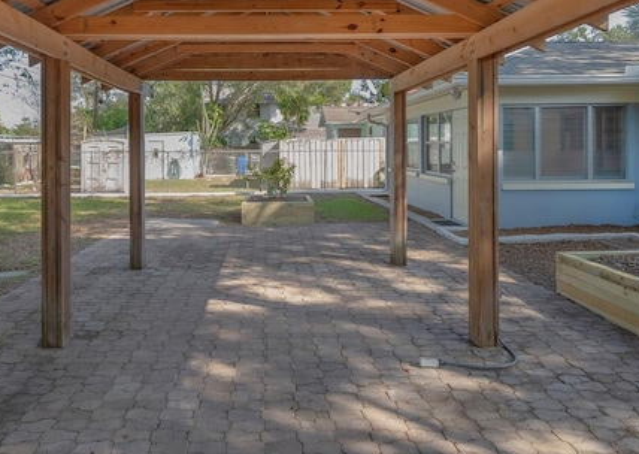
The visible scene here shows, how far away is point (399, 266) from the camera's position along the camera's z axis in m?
8.32

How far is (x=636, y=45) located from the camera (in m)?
13.2

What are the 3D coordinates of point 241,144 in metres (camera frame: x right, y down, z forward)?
(-4.90, -5.17, 36.71)

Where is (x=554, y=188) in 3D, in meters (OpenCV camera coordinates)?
(4.18, -0.70, 10.99)

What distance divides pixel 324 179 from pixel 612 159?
12663mm

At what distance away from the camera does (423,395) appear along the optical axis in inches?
164

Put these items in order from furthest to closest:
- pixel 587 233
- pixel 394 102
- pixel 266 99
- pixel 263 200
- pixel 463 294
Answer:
pixel 266 99
pixel 263 200
pixel 587 233
pixel 394 102
pixel 463 294

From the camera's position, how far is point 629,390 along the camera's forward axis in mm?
4263

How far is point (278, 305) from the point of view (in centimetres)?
636

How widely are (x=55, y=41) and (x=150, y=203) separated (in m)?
12.4

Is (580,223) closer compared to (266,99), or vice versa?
(580,223)

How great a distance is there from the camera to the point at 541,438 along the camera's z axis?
3.56 m

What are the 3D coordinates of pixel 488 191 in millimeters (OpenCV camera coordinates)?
(1346, -288, 4881)

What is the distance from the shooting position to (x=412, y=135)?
1510cm

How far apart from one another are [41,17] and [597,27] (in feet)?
13.2

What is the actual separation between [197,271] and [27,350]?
10.9 feet

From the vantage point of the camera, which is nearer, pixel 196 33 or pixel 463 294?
pixel 196 33

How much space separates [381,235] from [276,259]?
2.93m

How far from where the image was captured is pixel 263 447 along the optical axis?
11.1 feet

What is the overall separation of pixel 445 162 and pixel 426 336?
7988mm

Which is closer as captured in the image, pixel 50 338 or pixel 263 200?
pixel 50 338

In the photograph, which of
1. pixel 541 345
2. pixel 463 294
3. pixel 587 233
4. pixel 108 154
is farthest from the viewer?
pixel 108 154

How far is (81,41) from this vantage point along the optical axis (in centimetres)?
511
